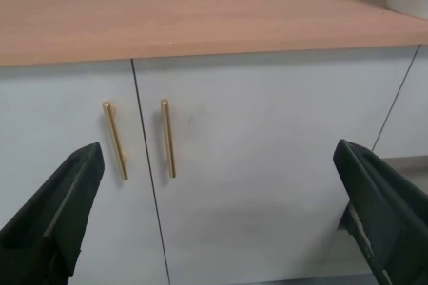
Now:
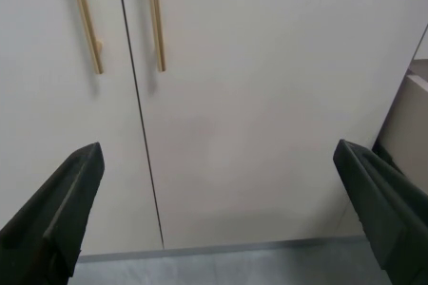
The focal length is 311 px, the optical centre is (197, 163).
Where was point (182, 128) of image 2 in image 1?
[187, 210]
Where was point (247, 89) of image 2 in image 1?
[239, 184]
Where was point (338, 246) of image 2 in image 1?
[321, 280]
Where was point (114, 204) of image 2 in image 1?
[131, 260]
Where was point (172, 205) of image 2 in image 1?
[178, 259]
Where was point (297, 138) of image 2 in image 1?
[280, 212]
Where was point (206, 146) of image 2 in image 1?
[207, 220]
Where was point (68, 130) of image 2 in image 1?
[97, 213]
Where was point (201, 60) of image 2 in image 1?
[203, 167]
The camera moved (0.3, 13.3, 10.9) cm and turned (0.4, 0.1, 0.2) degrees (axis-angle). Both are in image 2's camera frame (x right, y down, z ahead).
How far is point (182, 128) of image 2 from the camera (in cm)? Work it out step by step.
Same point in image 1: (187, 210)
Lens distortion: small
Without the rotation = (187, 210) rotated by (-0.4, -0.1, -0.2) degrees = (187, 212)
Parallax in y = 212 − 128 = 84 px
Pixels from centre = 212 − 163 = 49 px
Depth = (focal length × move down − pixels from centre × move ahead) / parallax = (311 × 13.3 − 49 × 10.9) / 84 = (4136.3 − 534.1) / 84 = 3602.2 / 84 = 42.9 cm
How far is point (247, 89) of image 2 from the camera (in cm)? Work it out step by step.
Same point in image 1: (239, 184)
Lens distortion: small
Without the rotation = (239, 184) rotated by (-0.4, -0.1, -0.2) degrees = (239, 186)
Parallax in y = 186 − 89 = 97 px
Pixels from centre = 186 − 163 = 23 px
Depth = (focal length × move down − pixels from centre × move ahead) / parallax = (311 × 13.3 − 23 × 10.9) / 97 = (4136.3 − 250.7) / 97 = 3885.6 / 97 = 40.1 cm
